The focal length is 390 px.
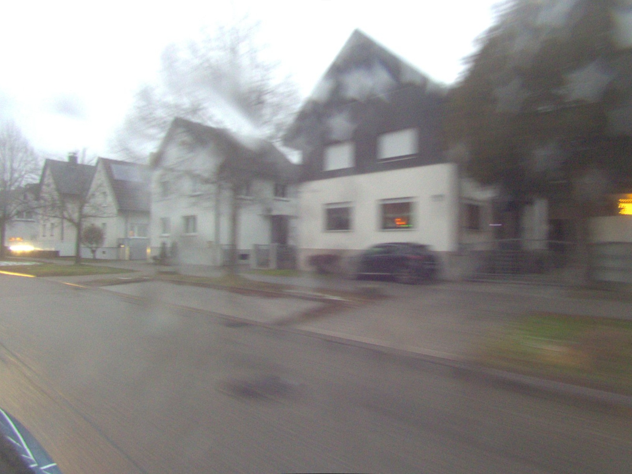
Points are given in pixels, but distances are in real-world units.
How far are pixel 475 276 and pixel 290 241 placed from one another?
17.6 metres

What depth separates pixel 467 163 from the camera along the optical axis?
12.0 metres

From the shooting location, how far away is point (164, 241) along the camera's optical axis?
29410mm

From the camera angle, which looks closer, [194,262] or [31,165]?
[194,262]

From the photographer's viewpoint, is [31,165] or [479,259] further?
[31,165]

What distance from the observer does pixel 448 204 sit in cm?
1482

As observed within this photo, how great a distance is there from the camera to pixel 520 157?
41.8 feet

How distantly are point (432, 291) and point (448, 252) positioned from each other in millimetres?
2888

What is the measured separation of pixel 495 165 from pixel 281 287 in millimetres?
8036

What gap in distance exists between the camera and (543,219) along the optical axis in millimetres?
19295

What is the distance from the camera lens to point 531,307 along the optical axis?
28.6 feet

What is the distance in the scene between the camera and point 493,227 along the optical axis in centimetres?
1821

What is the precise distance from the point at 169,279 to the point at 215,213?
8.89 meters

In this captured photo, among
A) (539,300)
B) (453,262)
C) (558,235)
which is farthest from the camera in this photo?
(558,235)

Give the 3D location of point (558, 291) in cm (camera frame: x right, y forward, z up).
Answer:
(753, 1200, -164)

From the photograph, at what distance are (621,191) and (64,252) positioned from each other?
4533 centimetres

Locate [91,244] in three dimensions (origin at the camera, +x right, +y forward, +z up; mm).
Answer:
(-18884, 33769, -631)

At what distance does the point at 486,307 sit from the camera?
9.18 m

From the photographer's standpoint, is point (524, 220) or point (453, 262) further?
point (524, 220)

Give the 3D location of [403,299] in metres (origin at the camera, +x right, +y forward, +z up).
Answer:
(2.38, 10.67, -1.65)

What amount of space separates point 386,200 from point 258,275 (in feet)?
23.9

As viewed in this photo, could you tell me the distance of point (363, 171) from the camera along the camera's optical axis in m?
17.5

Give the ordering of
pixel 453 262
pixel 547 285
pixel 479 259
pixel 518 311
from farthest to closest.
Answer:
pixel 479 259 → pixel 453 262 → pixel 547 285 → pixel 518 311
